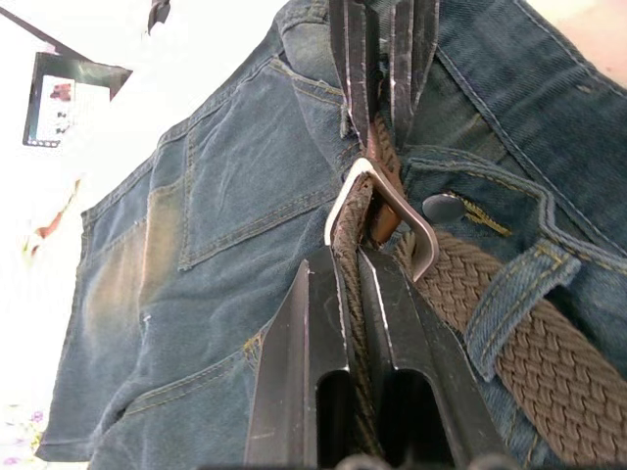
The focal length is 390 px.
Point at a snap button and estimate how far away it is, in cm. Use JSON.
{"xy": [441, 208], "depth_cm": 16.0}
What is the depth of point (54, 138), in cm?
69.7
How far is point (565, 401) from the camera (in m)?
0.101
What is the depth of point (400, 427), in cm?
6.2
